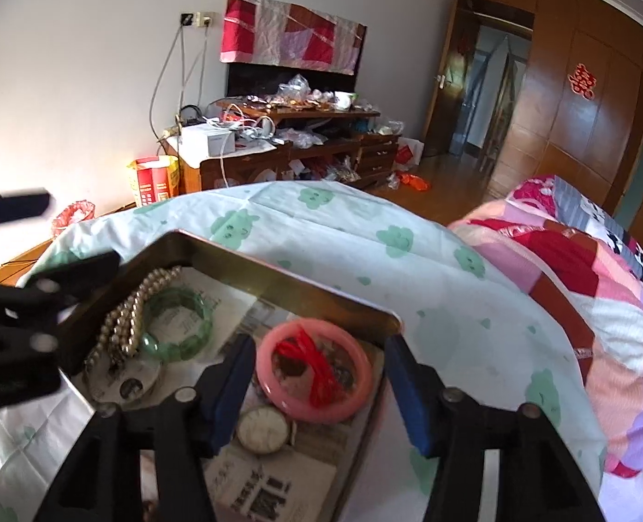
Figure out whether the surface at [270, 153] or the open metal tin at pixel [280, 276] is nearer the camera.
Answer:
open metal tin at pixel [280, 276]
Could you check if the surface at [378, 127] is closer to the camera than 70cm? Return a boolean.
Answer:
false
Which of these two is further from the camera: the watch at pixel [264, 431], the surface at [409, 174]?
Answer:
surface at [409, 174]
How far away does the surface at [449, 411] sit from the point where this was shot, in centimeters? Just the number.
Answer:
6.7
How do the surface at [441, 110] and the surface at [97, 216] compare, which is closer to the camera?
Answer:
surface at [97, 216]
Estimate how far from the lens the surface at [470, 145] is. Give it in centimeters. Just the number.
Answer:
397.5
